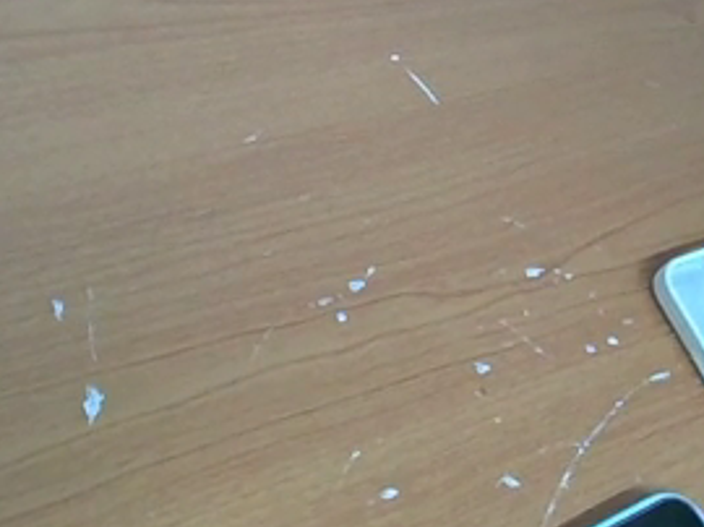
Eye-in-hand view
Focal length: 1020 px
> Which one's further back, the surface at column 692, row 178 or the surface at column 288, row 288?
the surface at column 692, row 178
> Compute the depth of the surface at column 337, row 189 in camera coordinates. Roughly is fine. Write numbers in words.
forty-three centimetres
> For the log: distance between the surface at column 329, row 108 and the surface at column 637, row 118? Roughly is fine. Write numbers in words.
sixteen centimetres
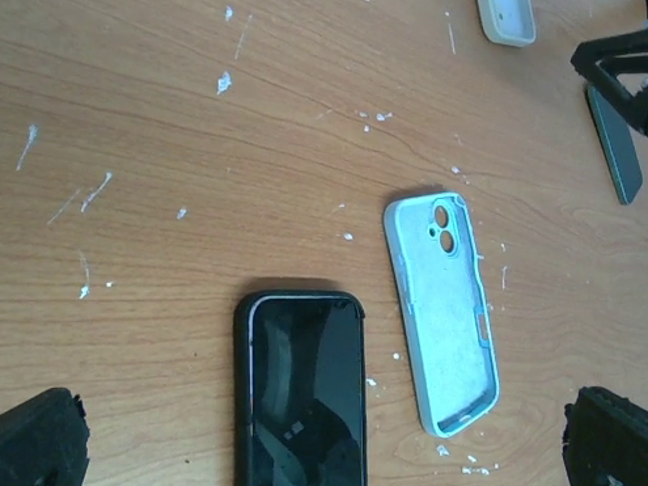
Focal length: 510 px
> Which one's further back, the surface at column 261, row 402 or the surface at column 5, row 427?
the surface at column 261, row 402
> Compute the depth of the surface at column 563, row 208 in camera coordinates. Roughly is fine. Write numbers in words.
forty-nine centimetres
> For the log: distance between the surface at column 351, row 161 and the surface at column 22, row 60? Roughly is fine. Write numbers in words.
eighteen centimetres
